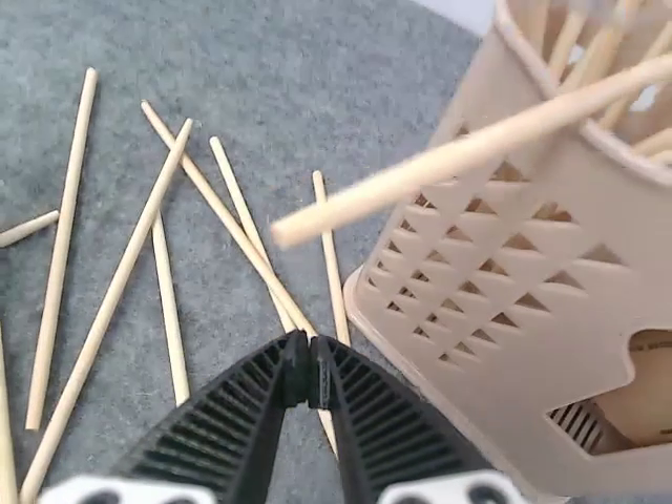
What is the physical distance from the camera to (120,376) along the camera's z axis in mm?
199

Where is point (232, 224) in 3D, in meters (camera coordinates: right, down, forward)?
(-0.050, -0.012, 0.240)

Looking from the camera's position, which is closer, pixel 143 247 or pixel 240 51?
pixel 143 247

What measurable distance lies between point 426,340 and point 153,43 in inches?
9.08

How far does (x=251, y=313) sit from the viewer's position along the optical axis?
0.22m

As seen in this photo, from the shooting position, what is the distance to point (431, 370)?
0.704ft

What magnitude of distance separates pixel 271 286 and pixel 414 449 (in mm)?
150

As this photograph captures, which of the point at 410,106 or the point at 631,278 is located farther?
the point at 410,106

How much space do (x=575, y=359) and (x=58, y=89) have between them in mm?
274

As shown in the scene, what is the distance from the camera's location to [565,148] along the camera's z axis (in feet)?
0.35

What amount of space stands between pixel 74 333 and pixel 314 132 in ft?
0.53

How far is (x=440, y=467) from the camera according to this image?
8.2 cm

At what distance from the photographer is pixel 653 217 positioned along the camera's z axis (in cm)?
10.3

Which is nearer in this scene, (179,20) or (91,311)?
(91,311)

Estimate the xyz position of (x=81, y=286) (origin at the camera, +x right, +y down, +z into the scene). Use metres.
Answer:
(-0.111, 0.017, 0.213)

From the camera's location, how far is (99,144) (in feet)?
0.81

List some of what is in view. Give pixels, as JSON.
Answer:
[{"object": "basket wall", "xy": [494, 252]}]

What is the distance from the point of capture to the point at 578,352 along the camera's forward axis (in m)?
0.14
